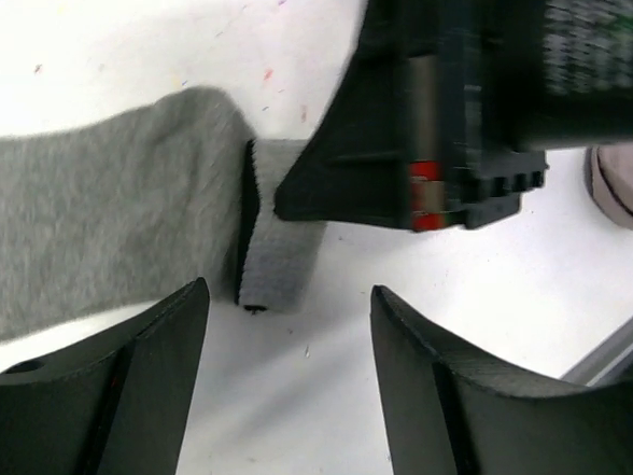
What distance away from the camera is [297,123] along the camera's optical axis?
22.5cm

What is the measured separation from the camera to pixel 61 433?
0.060 m

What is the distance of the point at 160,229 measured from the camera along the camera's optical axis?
195 mm

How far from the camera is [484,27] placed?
111mm

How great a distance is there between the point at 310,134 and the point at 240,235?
2.65 inches

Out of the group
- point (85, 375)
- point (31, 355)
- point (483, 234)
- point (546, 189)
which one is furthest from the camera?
point (546, 189)

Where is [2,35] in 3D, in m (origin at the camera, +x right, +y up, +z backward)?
(-0.133, 0.086, -0.175)

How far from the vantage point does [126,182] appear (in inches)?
7.49

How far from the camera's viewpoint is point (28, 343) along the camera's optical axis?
171 millimetres

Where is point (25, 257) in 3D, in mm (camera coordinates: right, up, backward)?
(-123, -9, -173)

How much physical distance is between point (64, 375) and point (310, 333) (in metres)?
0.162

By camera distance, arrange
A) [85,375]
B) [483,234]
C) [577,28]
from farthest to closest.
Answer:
[483,234], [577,28], [85,375]

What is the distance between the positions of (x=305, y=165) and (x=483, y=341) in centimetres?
16.8

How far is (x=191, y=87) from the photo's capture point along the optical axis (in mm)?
204

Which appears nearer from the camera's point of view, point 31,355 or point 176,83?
point 31,355

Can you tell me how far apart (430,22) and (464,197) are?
50 mm

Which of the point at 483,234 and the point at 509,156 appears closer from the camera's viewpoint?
the point at 509,156

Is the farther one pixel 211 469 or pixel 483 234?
pixel 483 234

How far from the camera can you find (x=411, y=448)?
9.0cm

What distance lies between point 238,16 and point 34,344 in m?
0.182

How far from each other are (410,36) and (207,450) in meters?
0.193

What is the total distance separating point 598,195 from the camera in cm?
30.3

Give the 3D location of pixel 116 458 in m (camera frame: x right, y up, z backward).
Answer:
(-0.038, -0.042, -0.077)
